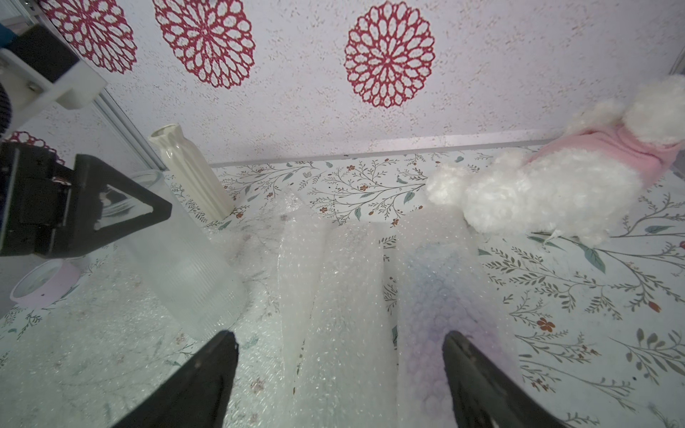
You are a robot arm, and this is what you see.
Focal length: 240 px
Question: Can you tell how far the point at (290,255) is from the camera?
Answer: about 10.7 in

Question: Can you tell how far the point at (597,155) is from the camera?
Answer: about 10.5 in

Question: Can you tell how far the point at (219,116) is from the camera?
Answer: about 24.5 in

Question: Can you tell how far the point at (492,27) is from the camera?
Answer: about 16.1 in

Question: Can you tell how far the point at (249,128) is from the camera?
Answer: about 24.8 in

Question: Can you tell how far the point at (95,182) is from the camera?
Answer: about 6.6 in

